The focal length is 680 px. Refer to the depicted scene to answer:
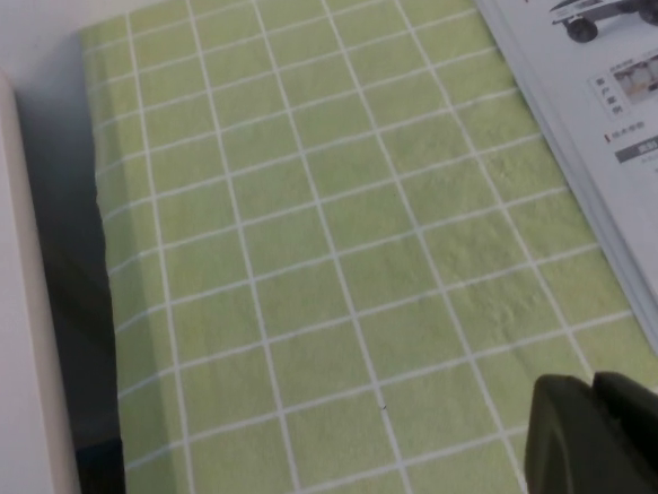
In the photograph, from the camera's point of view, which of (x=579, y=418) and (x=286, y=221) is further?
(x=286, y=221)

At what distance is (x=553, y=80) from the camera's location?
0.435 metres

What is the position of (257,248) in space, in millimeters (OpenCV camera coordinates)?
(-43, 1, 409)

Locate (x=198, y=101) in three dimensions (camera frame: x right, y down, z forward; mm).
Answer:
(-93, -104, 490)

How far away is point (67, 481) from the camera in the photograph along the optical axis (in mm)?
364

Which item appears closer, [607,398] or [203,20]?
[607,398]

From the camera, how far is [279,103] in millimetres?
477

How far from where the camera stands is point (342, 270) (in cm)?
39.2

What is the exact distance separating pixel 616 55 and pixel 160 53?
1.053ft

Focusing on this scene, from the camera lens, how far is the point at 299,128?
461mm

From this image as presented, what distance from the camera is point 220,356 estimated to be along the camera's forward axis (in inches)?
14.59

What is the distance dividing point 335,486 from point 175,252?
17.3cm

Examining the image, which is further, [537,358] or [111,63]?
[111,63]

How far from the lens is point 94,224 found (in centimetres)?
74.5

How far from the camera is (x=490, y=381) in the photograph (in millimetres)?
342

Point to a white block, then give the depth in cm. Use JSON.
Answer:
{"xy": [3, 312], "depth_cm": 41.7}

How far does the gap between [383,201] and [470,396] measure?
0.432 feet

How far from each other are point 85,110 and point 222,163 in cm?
23.9
